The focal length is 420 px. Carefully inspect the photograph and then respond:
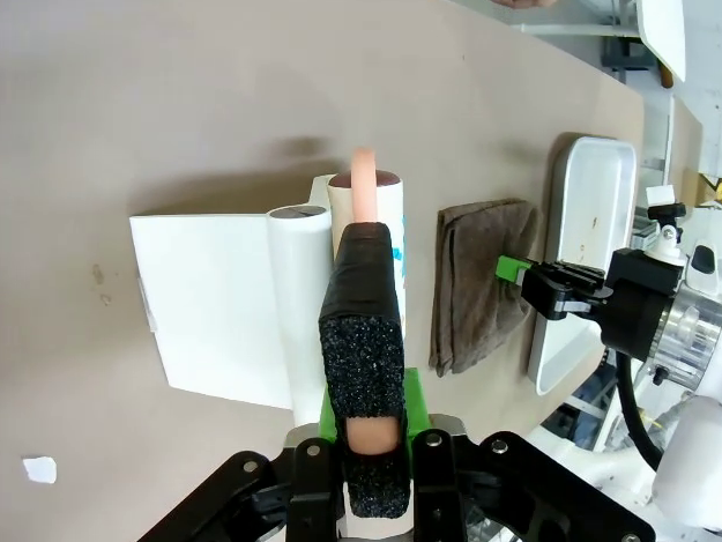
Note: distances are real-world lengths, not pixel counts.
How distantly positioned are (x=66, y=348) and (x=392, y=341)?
0.623 ft

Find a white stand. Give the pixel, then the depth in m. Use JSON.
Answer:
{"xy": [214, 306], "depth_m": 0.194}

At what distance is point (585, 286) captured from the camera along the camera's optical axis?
304 millimetres

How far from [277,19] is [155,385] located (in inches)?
8.85

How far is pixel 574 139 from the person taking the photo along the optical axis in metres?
0.467

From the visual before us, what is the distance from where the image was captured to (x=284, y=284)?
0.162 meters

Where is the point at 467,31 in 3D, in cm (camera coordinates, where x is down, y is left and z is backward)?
(-20.0, -8.7, -30.2)

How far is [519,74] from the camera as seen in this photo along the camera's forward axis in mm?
361

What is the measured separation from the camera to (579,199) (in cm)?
51.8

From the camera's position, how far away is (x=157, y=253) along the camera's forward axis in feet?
0.632

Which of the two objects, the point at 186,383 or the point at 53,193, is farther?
the point at 186,383

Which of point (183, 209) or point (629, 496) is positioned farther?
point (629, 496)

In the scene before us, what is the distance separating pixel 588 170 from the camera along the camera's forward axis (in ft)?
1.703

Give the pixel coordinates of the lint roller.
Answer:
(392,218)

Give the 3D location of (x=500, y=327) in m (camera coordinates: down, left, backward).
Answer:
(0.062, -0.155, -0.441)

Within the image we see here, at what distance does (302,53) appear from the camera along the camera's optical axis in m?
0.224

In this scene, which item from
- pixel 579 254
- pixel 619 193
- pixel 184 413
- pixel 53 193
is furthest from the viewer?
pixel 619 193

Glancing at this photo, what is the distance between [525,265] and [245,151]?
10.38 inches

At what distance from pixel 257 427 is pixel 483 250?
10.01 inches
